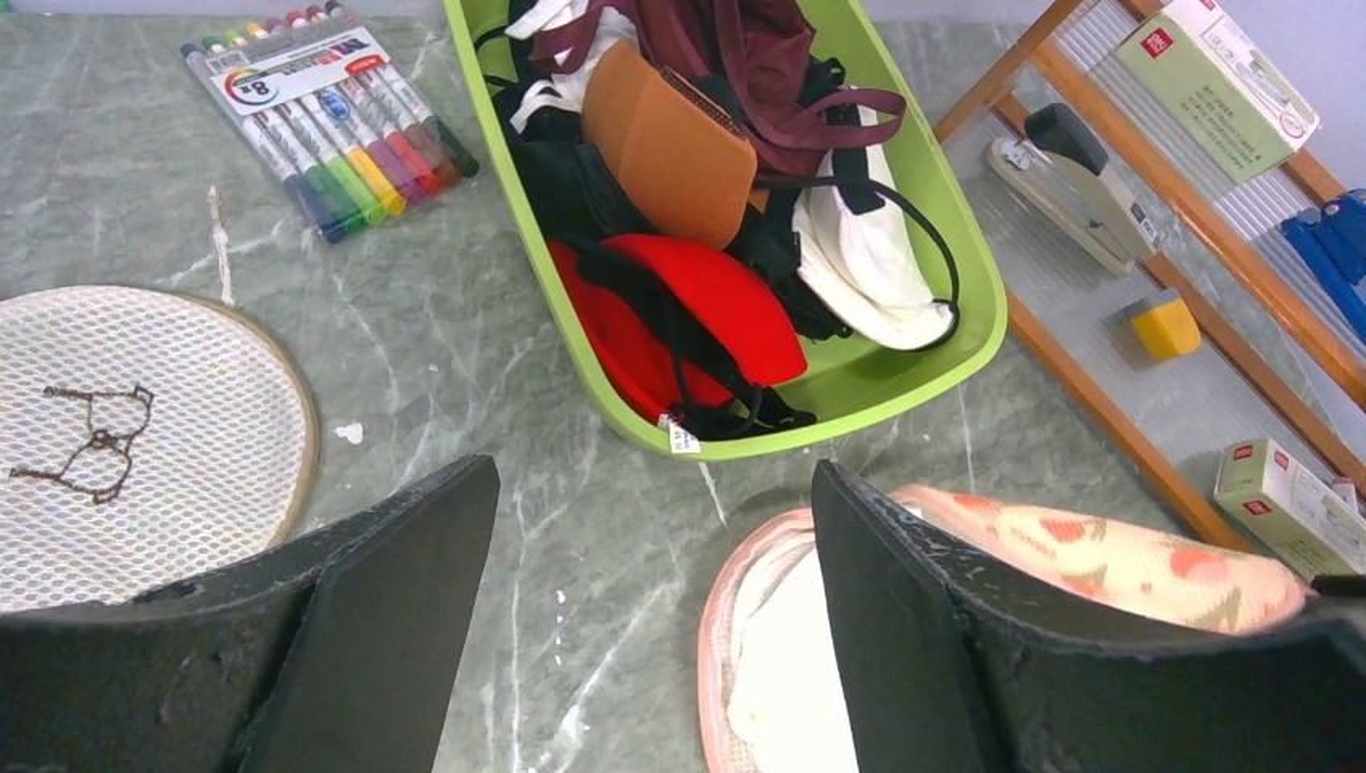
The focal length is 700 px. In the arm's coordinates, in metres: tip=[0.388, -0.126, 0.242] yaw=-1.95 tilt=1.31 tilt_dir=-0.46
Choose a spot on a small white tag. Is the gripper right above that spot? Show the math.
Small white tag: pixel (685, 443)
Spot straight below the gripper: (527, 596)
Error right in the picture ≈ 0.055 m
Error up in the picture ≈ 0.061 m
Picture right, in the arm's axes = (cos(yaw), sin(yaw)) = (cos(-1.95), sin(-1.95)) = (-0.370, -0.929)
Picture up, in the arm's axes = (-sin(yaw), cos(yaw)) = (0.929, -0.370)
Move = error right * picture right + error up * picture up = 0.055 * (-0.370, -0.929) + 0.061 * (0.929, -0.370) = (0.036, -0.074) m
New position = tip + move = (0.388, -0.126) + (0.036, -0.074) = (0.424, -0.200) m
Distance to move = sqrt(0.036^2 + (-0.074)^2) = 0.082 m
Lined up (within 0.02 m)? 0.082 >= 0.02, so no
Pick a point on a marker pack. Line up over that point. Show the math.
Marker pack: pixel (334, 119)
Spot straight below the gripper: (527, 596)
Error right in the picture ≈ -0.139 m
Error up in the picture ≈ 0.254 m
Picture right, in the arm's axes = (cos(yaw), sin(yaw)) = (cos(-1.95), sin(-1.95)) = (-0.370, -0.929)
Picture up, in the arm's axes = (-sin(yaw), cos(yaw)) = (0.929, -0.370)
Move = error right * picture right + error up * picture up = -0.139 * (-0.370, -0.929) + 0.254 * (0.929, -0.370) = (0.287, 0.035) m
New position = tip + move = (0.388, -0.126) + (0.287, 0.035) = (0.675, -0.091) m
Distance to move = sqrt(0.287^2 + 0.035^2) = 0.289 m
Lined up before moving (within 0.02 m)? 0.289 >= 0.02, so no
